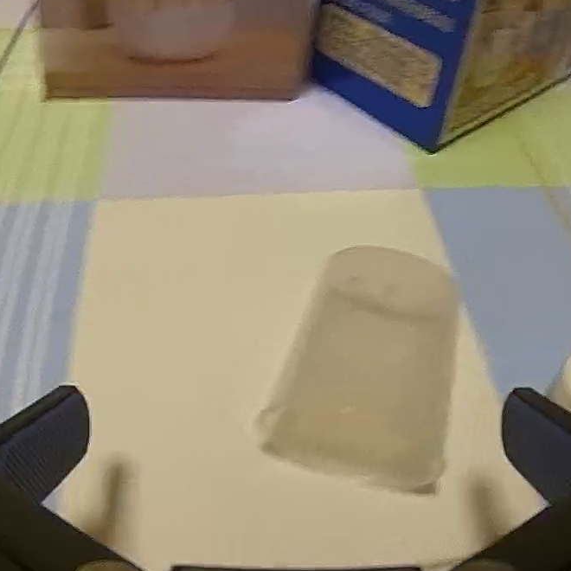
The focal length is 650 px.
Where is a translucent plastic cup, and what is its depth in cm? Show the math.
Position in the image: (360, 405)
Opposite edges: (294, 345), (452, 384)
Size in pixels = √((452 − 294)² + (384 − 345)²) = 163 px
Real size ≈ 5.7 cm
Depth = focal length × real size / size in pixels = 650 × 5.7 / 163 = 22.7 cm
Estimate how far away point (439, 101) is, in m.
0.298
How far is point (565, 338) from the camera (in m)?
0.238
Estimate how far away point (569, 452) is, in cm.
10.4
